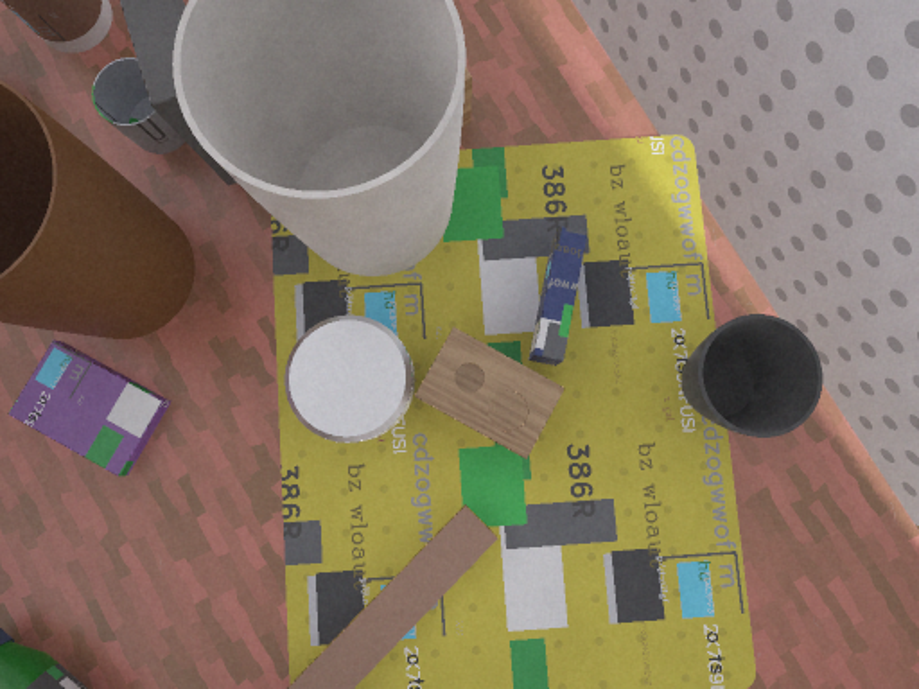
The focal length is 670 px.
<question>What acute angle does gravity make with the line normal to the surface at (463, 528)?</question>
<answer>0 degrees</answer>
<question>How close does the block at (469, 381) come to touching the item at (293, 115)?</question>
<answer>57 mm</answer>
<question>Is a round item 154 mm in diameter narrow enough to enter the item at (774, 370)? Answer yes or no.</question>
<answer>no</answer>
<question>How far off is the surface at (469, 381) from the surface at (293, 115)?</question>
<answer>207 mm</answer>
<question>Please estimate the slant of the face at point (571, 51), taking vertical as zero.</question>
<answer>90 degrees</answer>
